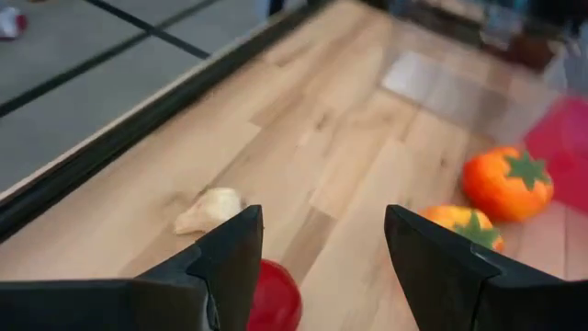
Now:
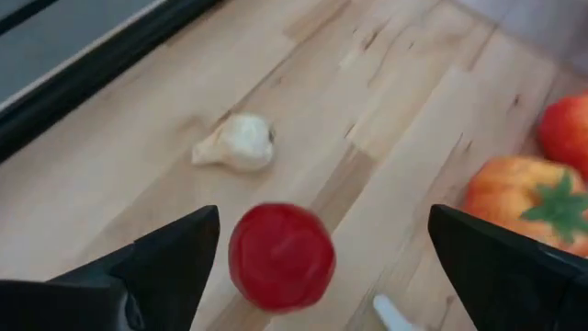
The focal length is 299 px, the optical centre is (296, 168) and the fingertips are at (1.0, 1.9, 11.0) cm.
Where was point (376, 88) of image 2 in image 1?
[329, 160]
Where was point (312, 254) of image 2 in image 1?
[280, 300]
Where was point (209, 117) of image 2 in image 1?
[190, 192]
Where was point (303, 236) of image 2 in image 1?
[271, 284]
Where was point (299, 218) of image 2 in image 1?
[269, 269]
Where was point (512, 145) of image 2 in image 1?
[444, 198]
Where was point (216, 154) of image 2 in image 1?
[196, 223]
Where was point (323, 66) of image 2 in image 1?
[284, 145]
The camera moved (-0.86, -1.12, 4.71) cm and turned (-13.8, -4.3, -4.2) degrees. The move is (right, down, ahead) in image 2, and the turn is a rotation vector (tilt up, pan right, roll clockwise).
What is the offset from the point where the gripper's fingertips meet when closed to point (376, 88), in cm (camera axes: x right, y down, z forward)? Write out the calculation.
Match in image 1: (329, 160)
Lens distortion: small
Corrected for the turn = (329, 160) rotated by (13.8, 4.3, 4.2) degrees = (357, 89)
Shift in x = 357 - 376 = -19 px
Pixels from centre = 357 - 296 = 61 px
Depth = (focal length × move right - pixels from centre × move ahead) / shift = (299 × (-0.86) - 61 × 4.71) / (-19) = (-257.14 - 287.31) / (-19) = -544.45 / (-19) = 28.7 cm
Right of the camera = (x - centre x) × depth / focal length = (376 - 296) × 28.7 / 299 = 7.7 cm
Down from the camera = (y - centre y) × depth / focal length = (88 - 168) × 28.7 / 299 = -7.7 cm
Offset = (right, down, depth) - fingertips = (7.7, -7.7, 28.7) - (1.0, 1.9, 11.0) = (6.7, -9.6, 17.7) cm
Between the fingers? no
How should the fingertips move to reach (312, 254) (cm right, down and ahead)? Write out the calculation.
Match in image 1: (280, 300)
Lens distortion: small
Corrected for the turn = (280, 300) rotated by (13.8, 4.3, 4.2) degrees = (296, 220)
Shift in y = 220 - 254 = -34 px
Pixels from centre = 220 - 168 = 52 px
Depth = (focal length × move down - pixels from centre × move ahead) / shift = (299 × (-1.12) - 52 × 4.71) / (-34) = (-334.88 - 244.92) / (-34) = -579.8 / (-34) = 17.1 cm
Right of the camera = (x - centre x) × depth / focal length = (312 - 296) × 17.1 / 299 = 0.9 cm
Down from the camera = (y - centre y) × depth / focal length = (254 - 168) × 17.1 / 299 = 4.9 cm
Offset = (right, down, depth) - fingertips = (0.9, 4.9, 17.1) - (1.0, 1.9, 11.0) = (-0.1, 3.0, 6.1) cm
Between the fingers? no
